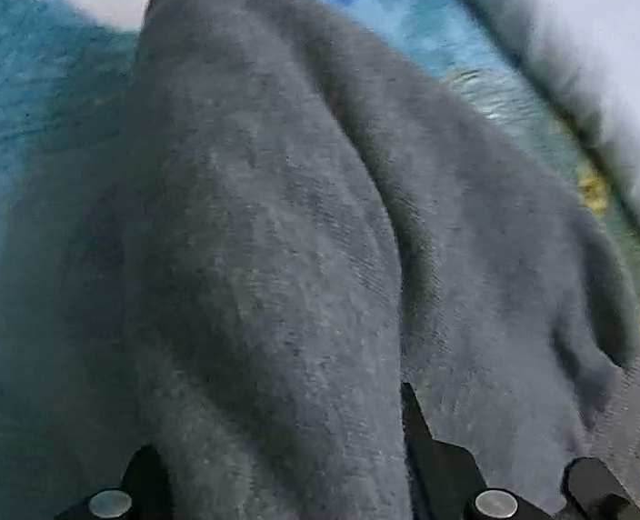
Input: Depth of pixel (198,414) from the viewer?
(A) 46 mm
(B) 80 mm
(C) 137 mm
(D) 27 mm
Output: B
Input: Which is closer to the camera if you compare pixel (114,315) and pixel (215,354)?
(A) pixel (114,315)
(B) pixel (215,354)
Output: B
Input: Tell me how far it is between pixel (316,48) and pixel (215,354).
(A) 55 mm
(B) 80 mm
Output: B
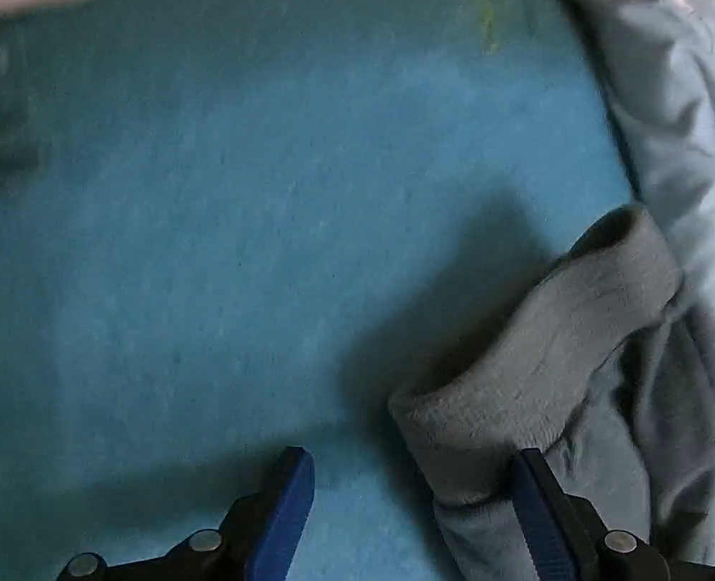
Input: Depth of pixel (393,222) from the viewer?
(A) 146 mm
(B) 453 mm
(C) 83 mm
(D) 257 mm
Output: A
Input: Which is closer to the camera if you compare pixel (482,268) and pixel (446,522)?
(A) pixel (446,522)
(B) pixel (482,268)
Output: A
Input: Tell me how far it is between pixel (407,124) and pixel (323,5).
(A) 114 mm
(B) 31 mm
(C) 59 mm
Output: C
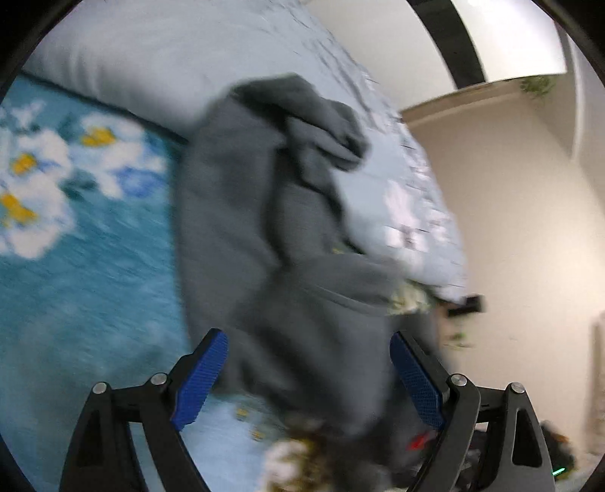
Input: Depth of pixel (239,84) from the viewer?
(A) 373 mm
(B) 183 mm
(C) 261 mm
Output: B
Input: Which is closer to the camera if you compare pixel (424,268) and pixel (502,263)?
(A) pixel (502,263)
(B) pixel (424,268)
Output: B
Input: Tell me how far it is between pixel (484,314) and pixel (424,268).
(A) 309 mm
(B) 894 mm
(C) 1520 mm
(D) 526 mm
Output: C
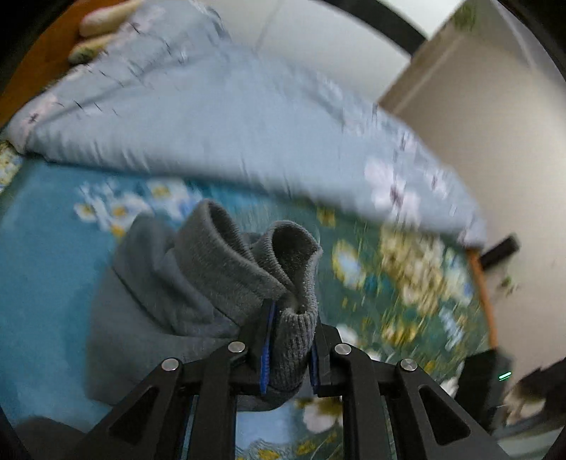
Input: Depth of pixel (184,93) from the viewer?
(A) 394 mm
(B) 53 mm
(C) 103 mm
(D) 201 mm
Output: A
Input: Which is closer to the camera if you compare pixel (442,206) and pixel (133,171)?
(A) pixel (442,206)
(B) pixel (133,171)
Output: B
Input: Tell me how far it is between pixel (133,171) and pixel (443,99).
(A) 3361 mm
(B) 2242 mm
Output: A
